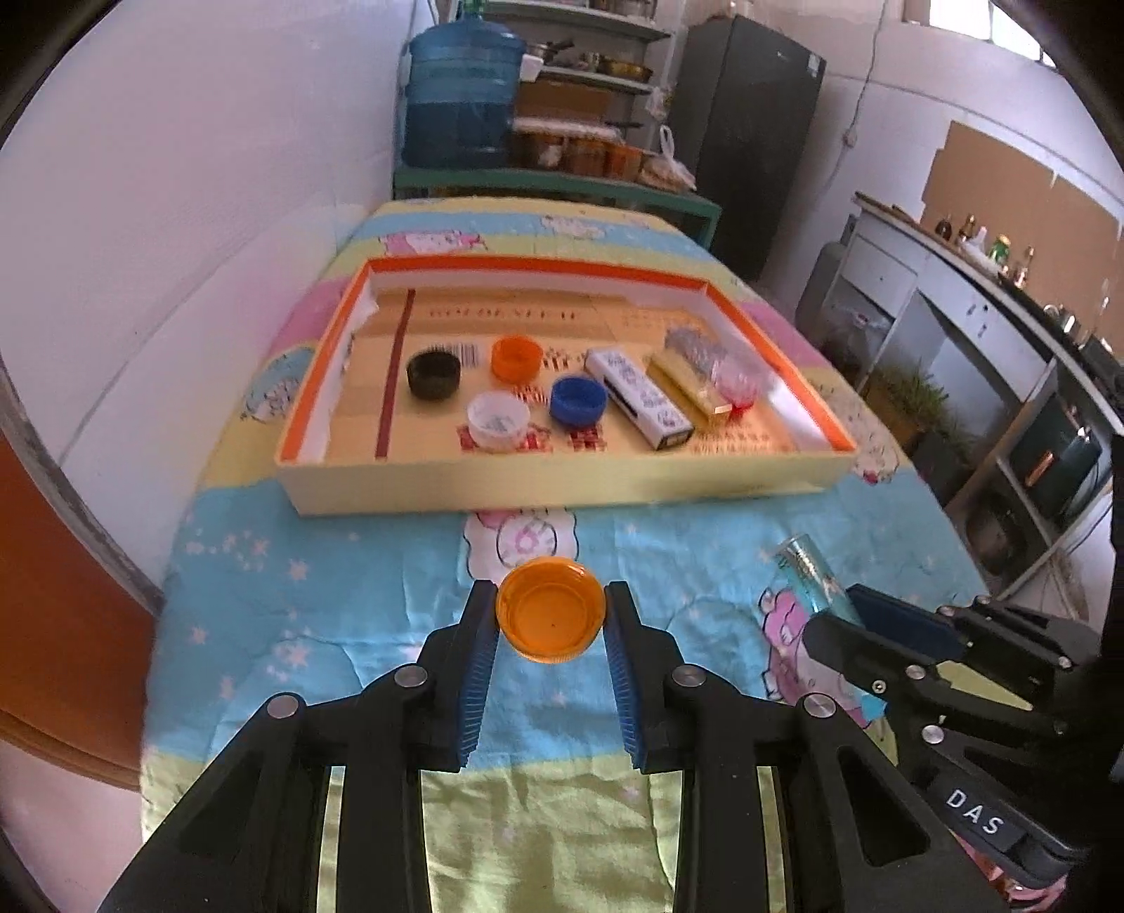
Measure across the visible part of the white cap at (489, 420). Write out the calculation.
True span ≈ 3.1 cm
Edges: (467, 420), (530, 420)
Apparent span = 530 − 467 = 63 px
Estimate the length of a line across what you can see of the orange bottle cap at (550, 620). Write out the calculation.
True span ≈ 3.1 cm
Edges: (550, 556), (550, 664)
Apparent span = 664 − 556 = 108 px
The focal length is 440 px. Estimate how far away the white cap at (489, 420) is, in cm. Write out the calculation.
Depth = focal length × true span ÷ apparent span = 440 × 3.1 ÷ 63 = 21.7 cm
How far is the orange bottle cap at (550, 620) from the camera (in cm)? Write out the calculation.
Depth = focal length × true span ÷ apparent span = 440 × 3.1 ÷ 108 = 12.6 cm
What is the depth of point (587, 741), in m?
0.129
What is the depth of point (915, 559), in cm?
20.8
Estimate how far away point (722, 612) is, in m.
0.170
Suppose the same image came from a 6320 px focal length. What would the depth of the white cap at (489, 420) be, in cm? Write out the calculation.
Depth = focal length × true span ÷ apparent span = 6320 × 3.1 ÷ 63 = 311.0 cm
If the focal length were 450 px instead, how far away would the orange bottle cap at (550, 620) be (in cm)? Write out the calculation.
Depth = focal length × true span ÷ apparent span = 450 × 3.1 ÷ 108 = 12.9 cm
